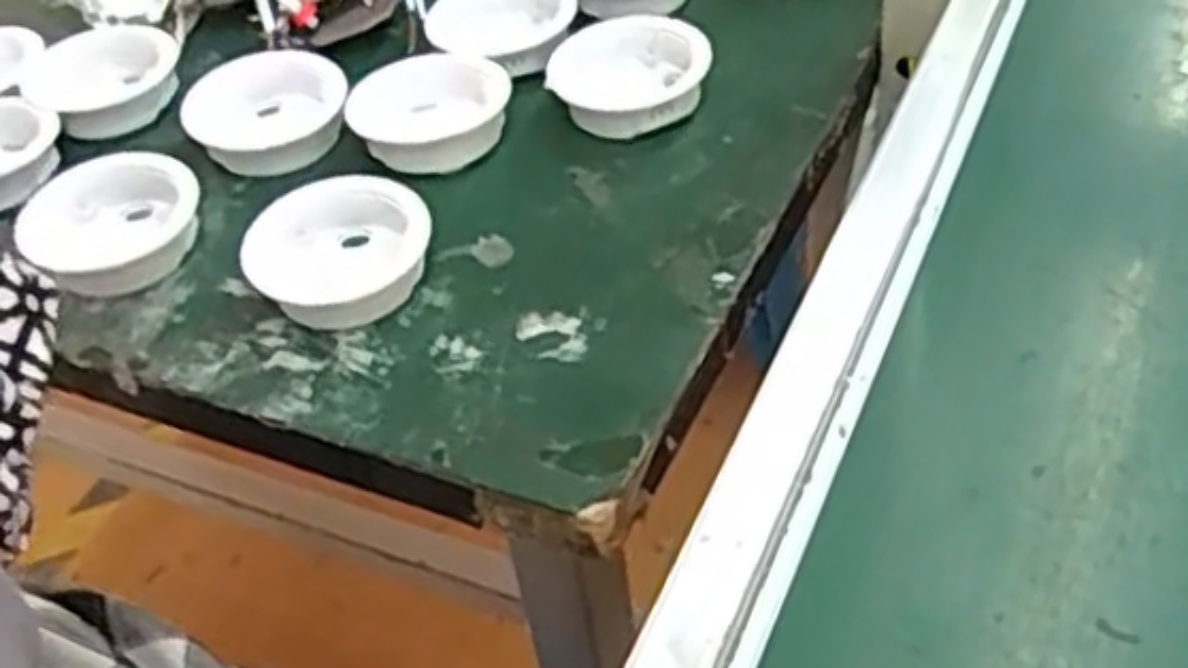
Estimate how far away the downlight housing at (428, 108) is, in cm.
59.3
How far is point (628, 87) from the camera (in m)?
0.562
